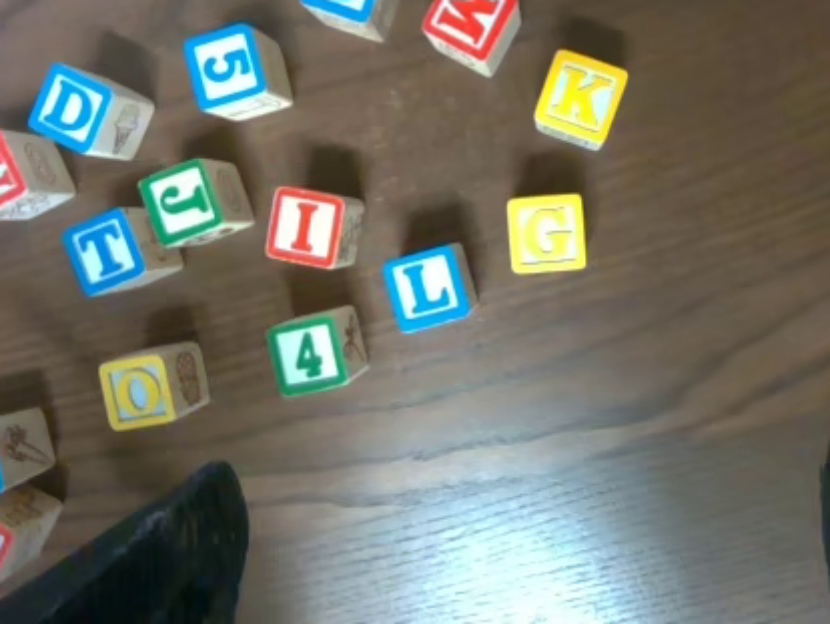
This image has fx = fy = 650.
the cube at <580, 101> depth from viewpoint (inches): 10.2
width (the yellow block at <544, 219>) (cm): 3.0
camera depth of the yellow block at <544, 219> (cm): 26.3
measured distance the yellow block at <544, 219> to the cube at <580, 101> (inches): 1.9
